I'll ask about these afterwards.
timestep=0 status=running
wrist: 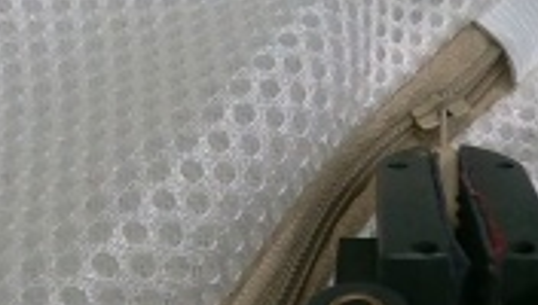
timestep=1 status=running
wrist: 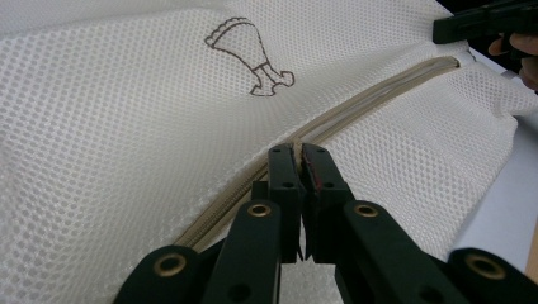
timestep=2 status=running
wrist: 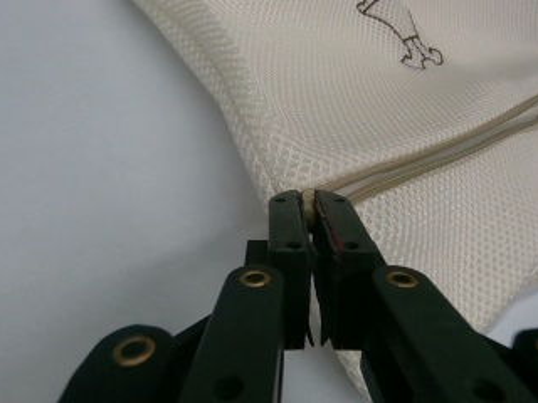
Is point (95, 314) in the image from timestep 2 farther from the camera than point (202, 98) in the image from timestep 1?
no
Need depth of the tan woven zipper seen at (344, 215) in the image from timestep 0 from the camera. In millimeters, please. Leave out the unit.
123
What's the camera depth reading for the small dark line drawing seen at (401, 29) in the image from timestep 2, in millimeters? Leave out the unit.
262
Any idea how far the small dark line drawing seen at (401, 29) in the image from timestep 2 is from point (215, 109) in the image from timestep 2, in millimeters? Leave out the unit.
160
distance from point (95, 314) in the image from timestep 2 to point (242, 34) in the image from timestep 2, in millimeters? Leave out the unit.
165
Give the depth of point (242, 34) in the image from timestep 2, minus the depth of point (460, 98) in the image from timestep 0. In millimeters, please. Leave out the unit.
59
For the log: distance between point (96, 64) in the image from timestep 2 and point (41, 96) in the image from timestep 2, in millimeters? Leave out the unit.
34
